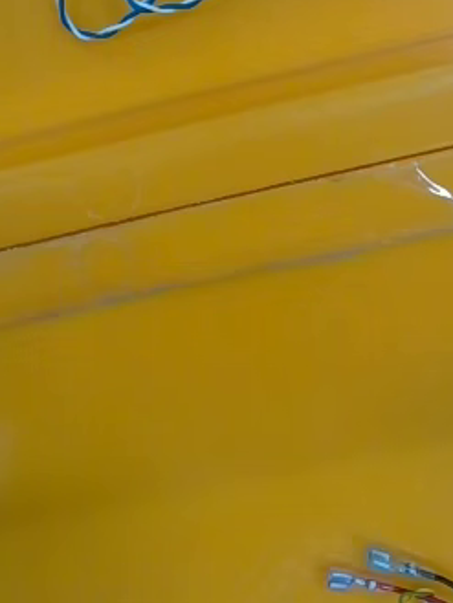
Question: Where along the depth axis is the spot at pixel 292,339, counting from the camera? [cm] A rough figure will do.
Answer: Estimated at 22 cm.

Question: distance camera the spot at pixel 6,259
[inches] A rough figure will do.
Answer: About 6 in from the camera.

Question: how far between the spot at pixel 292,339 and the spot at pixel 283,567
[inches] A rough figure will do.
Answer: About 3 in.

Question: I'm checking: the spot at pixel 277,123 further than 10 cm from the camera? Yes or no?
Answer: Yes.

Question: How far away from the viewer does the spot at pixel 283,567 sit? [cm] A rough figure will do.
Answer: I'd estimate 24 cm.

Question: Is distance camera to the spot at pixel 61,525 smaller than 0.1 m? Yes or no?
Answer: No.

